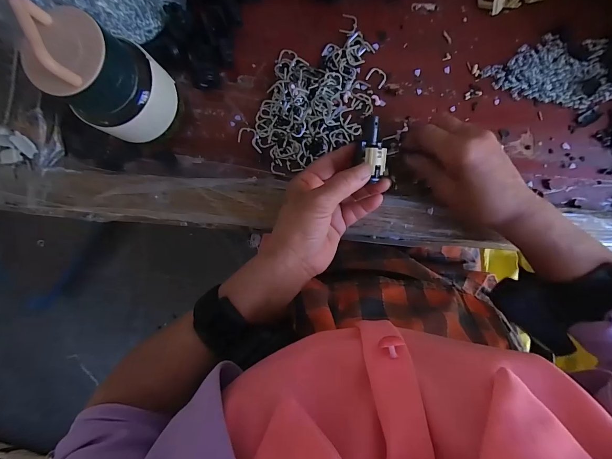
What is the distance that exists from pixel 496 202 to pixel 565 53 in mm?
208

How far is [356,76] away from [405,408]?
0.30 metres

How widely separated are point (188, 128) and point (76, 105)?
0.10 meters

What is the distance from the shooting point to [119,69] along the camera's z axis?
216mm

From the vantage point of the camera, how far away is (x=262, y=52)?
1.010ft

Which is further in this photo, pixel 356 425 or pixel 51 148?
pixel 51 148

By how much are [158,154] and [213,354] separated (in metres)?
0.21

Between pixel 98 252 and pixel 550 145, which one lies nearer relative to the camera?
pixel 550 145

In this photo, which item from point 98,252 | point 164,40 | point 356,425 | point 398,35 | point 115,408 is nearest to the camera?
point 356,425

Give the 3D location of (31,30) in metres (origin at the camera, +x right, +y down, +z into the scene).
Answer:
(-0.165, -0.120, 0.175)

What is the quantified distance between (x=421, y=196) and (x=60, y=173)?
1.205ft

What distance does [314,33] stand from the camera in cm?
31.0

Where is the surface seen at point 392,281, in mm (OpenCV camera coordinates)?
(92, 55, 318)

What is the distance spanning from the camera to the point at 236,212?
29.2cm

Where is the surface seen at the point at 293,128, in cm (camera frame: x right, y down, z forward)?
(-1.3, -10.3, 30.1)

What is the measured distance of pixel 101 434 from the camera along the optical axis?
0.669 ft

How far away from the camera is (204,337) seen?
225 millimetres

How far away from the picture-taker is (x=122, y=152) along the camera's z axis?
0.30 meters

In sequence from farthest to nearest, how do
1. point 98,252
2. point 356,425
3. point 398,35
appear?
point 98,252
point 398,35
point 356,425

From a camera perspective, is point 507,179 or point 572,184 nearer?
point 507,179

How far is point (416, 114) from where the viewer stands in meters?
0.31

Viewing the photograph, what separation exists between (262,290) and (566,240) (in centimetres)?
23.2

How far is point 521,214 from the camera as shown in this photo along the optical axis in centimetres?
22.9
